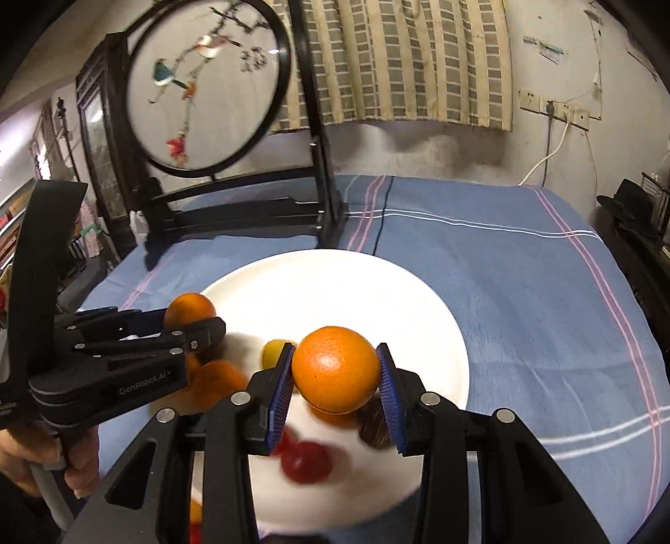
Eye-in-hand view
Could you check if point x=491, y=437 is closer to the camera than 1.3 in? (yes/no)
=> No.
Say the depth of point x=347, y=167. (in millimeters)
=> Estimated at 950 mm.
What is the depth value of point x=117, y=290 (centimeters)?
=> Roughly 33.7 cm from the viewpoint.
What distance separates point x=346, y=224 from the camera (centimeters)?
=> 37.9 cm, roughly.
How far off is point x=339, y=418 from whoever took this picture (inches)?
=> Depth: 6.4 in.
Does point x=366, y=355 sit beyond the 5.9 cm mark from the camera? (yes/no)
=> Yes.
